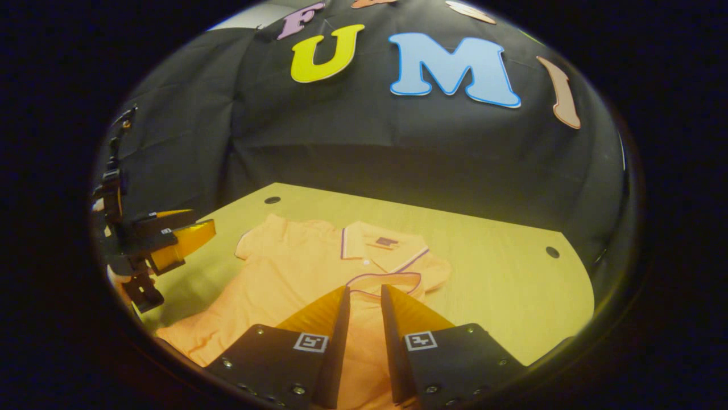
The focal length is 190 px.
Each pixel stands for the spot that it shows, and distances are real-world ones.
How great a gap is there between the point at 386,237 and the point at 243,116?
2.914 feet

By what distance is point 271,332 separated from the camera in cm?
6.1

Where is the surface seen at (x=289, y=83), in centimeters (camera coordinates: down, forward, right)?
(-53.6, 48.1, -28.6)

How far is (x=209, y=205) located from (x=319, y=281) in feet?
2.970

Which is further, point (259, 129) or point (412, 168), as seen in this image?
point (259, 129)

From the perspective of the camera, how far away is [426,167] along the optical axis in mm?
464

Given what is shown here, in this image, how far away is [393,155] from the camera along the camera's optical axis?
19.04 inches

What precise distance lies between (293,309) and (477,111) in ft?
1.945

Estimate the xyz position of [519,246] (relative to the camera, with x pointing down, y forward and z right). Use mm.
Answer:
(101, 313, 372)

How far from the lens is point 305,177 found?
0.636 metres

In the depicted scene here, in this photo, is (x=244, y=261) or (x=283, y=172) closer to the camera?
(x=244, y=261)

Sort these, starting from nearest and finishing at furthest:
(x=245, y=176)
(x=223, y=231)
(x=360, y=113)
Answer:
(x=223, y=231)
(x=360, y=113)
(x=245, y=176)

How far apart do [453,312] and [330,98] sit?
67.4 cm

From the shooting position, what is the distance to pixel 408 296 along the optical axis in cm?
12.3

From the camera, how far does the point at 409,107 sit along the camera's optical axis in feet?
1.337

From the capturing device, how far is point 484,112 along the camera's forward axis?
0.326 m

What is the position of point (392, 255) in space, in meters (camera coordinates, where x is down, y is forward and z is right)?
(0.094, 0.316, 0.049)

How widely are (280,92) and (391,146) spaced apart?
517mm

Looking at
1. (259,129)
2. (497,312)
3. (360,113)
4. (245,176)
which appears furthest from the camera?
(245,176)

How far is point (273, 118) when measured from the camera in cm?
57.2

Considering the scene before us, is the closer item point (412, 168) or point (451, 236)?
point (451, 236)

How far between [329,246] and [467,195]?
0.389 m

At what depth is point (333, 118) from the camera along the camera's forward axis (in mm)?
498
